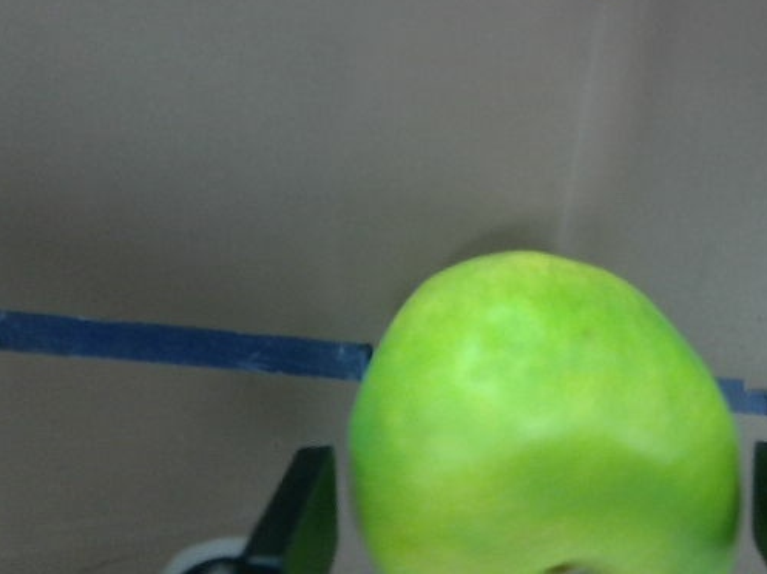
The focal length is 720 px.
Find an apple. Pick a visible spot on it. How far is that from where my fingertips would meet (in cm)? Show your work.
Where the fingertips would meet: pixel (539, 463), depth ~ 16.0 cm
Apple: pixel (539, 428), depth ~ 14.0 cm
Forward = object depth - fingertip depth = 14.0 - 16.0 = -2.0 cm
Right of the fingertips ~ -0.2 cm
Down from the fingertips ~ -1.4 cm
Straight-line distance = sqrt(forward**2 + right**2 + down**2) = sqrt((-2.0)**2 + (-0.2)**2 + (-1.4)**2) = 2.4 cm
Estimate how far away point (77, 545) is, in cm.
18.3
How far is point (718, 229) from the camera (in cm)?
19.0
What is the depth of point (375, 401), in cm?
15.6
